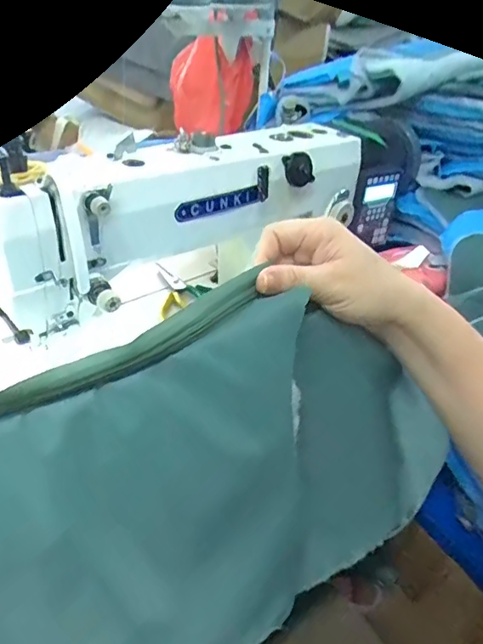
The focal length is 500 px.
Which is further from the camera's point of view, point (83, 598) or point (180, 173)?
point (180, 173)

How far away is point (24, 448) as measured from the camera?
23.9 centimetres

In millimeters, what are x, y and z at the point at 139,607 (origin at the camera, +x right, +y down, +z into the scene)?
(-62, 174, 307)

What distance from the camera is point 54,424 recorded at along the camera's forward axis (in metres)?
0.247

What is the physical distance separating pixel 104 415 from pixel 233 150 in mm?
389

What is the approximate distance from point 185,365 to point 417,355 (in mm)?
168

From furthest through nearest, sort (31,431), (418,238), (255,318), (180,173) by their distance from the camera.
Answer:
1. (418,238)
2. (180,173)
3. (255,318)
4. (31,431)

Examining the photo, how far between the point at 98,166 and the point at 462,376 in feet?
1.212

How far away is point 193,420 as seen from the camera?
0.987ft

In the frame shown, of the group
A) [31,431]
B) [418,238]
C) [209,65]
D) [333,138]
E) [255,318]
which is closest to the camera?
[31,431]

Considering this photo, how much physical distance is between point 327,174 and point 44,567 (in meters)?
0.542

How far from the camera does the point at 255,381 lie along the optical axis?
1.057ft

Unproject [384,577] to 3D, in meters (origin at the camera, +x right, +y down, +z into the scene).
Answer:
(0.190, 0.338, 0.668)

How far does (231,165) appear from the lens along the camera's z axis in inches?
21.27

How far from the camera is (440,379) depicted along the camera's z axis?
0.353 metres

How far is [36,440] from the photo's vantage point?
242mm

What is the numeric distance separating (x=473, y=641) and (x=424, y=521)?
14.8cm

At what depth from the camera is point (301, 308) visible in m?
0.317

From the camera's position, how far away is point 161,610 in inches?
12.49

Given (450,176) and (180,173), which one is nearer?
(180,173)

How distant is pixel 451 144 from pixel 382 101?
0.142m

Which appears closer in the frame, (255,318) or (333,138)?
(255,318)

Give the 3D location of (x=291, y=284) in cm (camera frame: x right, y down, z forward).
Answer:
(3.2, -2.4, 32.6)
